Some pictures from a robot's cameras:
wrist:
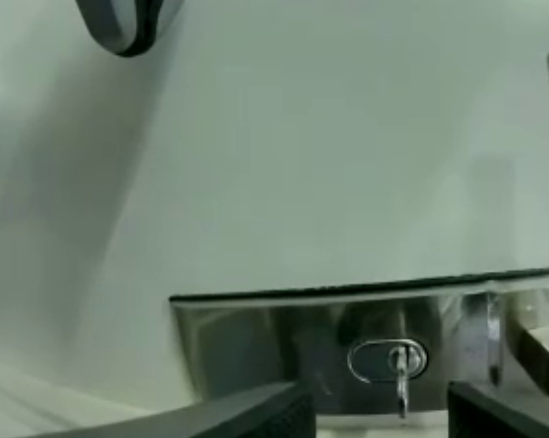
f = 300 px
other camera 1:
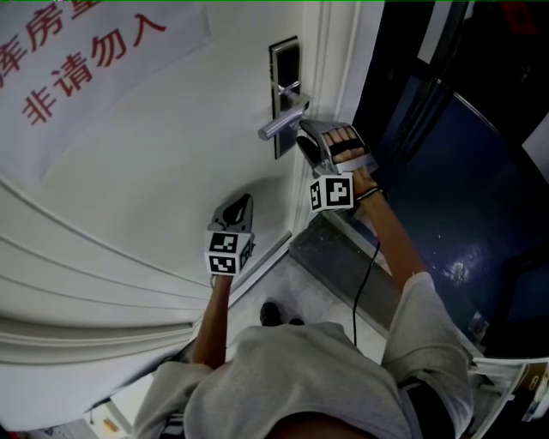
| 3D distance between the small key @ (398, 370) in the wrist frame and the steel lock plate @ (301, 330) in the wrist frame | 0.05 m |
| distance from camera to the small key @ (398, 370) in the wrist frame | 0.13 m |
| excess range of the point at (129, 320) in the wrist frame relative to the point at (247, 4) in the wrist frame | 0.03 m |
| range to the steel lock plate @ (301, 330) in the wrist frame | 0.15 m |
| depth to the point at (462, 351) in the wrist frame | 0.11 m |
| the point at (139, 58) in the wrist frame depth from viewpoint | 0.21 m |
